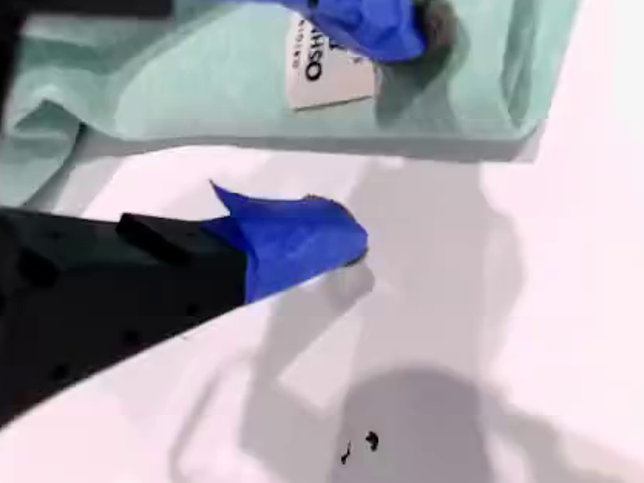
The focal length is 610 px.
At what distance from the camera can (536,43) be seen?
0.089m

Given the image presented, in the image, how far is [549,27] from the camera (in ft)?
0.290

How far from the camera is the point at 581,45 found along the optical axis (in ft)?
0.287

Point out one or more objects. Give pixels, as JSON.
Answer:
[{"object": "tshirt", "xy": [201, 68]}, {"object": "small white tag", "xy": [331, 73]}]

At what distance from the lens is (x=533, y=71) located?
89mm

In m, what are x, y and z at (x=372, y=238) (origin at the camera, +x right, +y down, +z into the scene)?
(0.009, 0.000, 0.107)

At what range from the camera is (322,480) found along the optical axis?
0.350ft

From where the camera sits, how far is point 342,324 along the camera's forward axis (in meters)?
0.109

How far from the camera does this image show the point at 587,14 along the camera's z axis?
8.7 centimetres

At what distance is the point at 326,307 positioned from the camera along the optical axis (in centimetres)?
11.2
